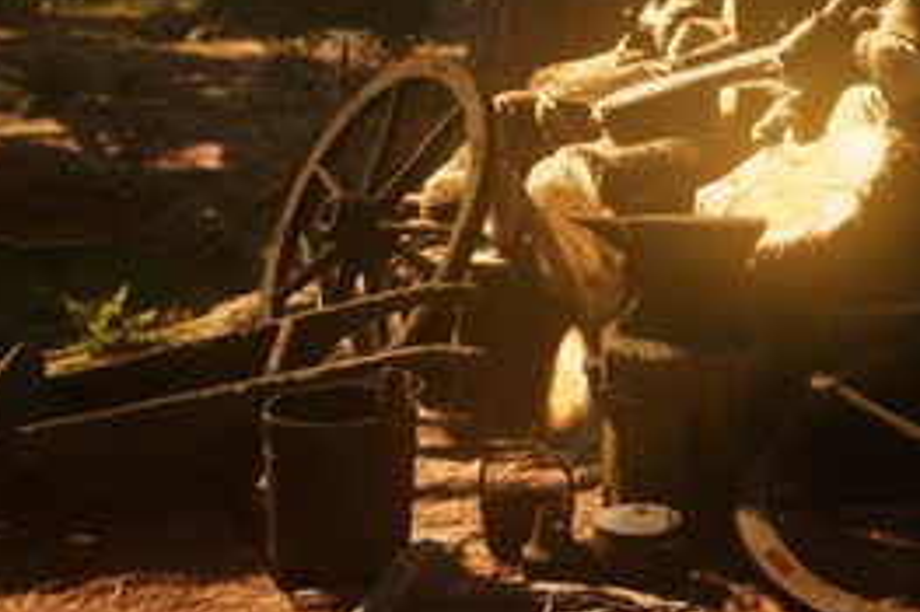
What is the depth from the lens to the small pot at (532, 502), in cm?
455.5
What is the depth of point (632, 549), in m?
4.246
